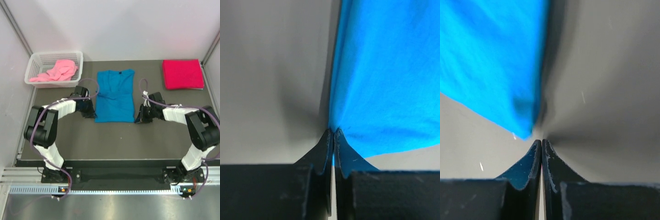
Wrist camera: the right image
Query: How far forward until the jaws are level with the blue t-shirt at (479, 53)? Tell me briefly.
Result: 5.0 centimeters ahead.
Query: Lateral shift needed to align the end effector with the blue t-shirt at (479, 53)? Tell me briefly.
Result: For the blue t-shirt at (479, 53): 4.8 centimeters to the left.
